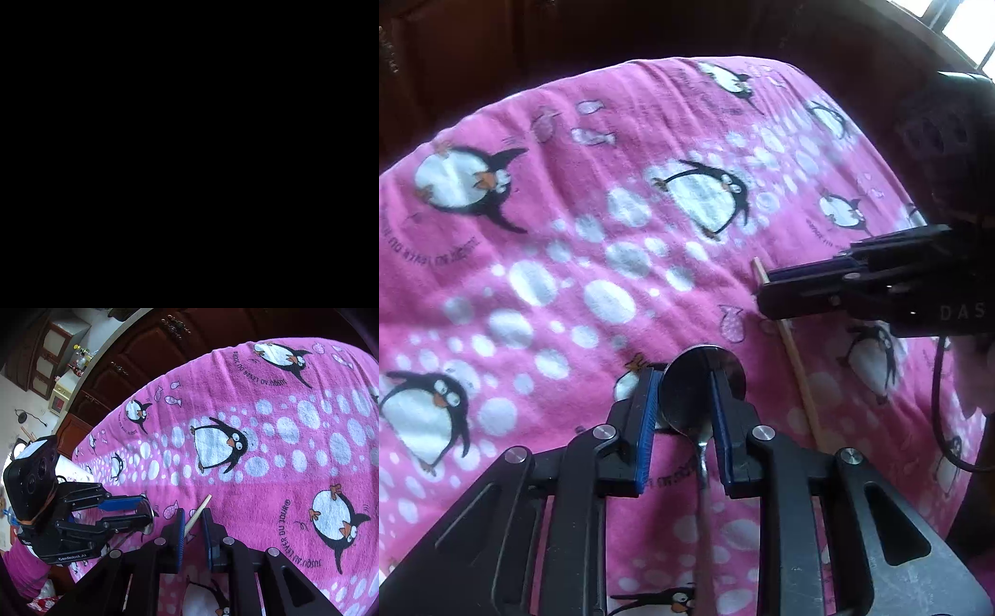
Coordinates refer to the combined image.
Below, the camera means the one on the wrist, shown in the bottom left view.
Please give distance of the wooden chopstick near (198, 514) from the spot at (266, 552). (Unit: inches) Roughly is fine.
About 3 inches.
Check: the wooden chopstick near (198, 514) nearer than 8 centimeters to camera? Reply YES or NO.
NO.
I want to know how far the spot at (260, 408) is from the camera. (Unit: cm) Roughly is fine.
About 10 centimeters.
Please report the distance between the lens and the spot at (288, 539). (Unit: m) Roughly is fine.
About 0.07 meters.
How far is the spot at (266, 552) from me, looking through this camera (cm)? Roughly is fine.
About 7 centimeters.
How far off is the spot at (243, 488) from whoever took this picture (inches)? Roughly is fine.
About 4 inches.
